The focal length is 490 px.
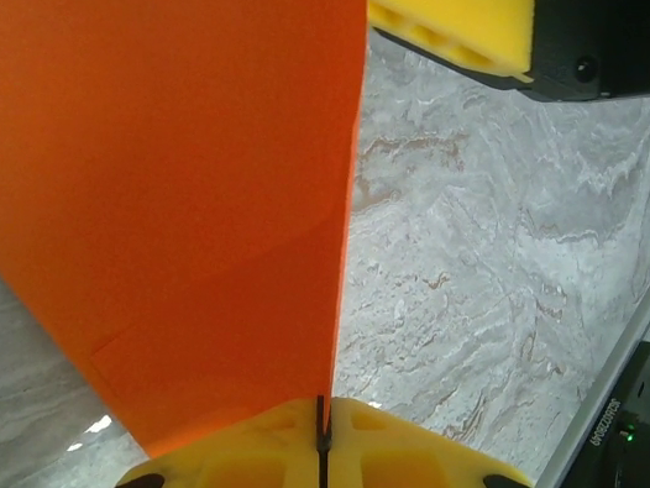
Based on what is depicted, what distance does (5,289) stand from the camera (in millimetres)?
86

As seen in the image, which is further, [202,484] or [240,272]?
[240,272]

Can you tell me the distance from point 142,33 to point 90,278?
0.048 m

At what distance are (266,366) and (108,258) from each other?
0.042 meters

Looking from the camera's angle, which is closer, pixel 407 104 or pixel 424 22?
pixel 424 22

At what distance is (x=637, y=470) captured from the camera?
29.6cm

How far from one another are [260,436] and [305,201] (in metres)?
0.052

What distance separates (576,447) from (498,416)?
11.5 centimetres

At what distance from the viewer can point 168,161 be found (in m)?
0.097

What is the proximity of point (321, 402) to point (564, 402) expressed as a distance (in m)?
0.244

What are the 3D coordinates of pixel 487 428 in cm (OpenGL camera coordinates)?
(7.2, -8.2, -21.5)

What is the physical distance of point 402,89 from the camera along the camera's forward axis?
0.519ft

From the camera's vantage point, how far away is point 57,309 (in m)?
0.092

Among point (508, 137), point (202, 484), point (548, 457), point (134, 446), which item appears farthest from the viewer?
point (548, 457)

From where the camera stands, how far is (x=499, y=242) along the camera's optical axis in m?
0.210

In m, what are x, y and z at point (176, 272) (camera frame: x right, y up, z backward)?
(-0.031, -0.006, -0.101)

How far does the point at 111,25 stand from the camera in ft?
0.285

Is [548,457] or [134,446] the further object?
[548,457]

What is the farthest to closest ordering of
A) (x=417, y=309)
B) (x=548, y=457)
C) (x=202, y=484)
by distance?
(x=548, y=457) → (x=417, y=309) → (x=202, y=484)

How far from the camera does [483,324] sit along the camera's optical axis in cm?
20.6

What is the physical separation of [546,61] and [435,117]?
0.066m

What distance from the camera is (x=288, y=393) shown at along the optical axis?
0.114 metres

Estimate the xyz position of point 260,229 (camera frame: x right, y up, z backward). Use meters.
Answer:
(-0.014, 0.003, -0.106)
